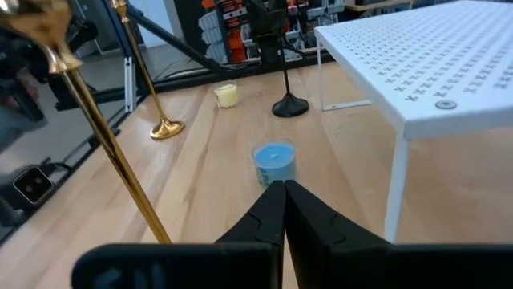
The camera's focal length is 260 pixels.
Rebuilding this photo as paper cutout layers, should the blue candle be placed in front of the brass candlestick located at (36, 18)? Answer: no
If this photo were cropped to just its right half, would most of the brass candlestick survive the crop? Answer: no
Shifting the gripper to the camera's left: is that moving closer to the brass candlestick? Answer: yes
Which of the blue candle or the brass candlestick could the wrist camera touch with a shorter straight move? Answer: the brass candlestick
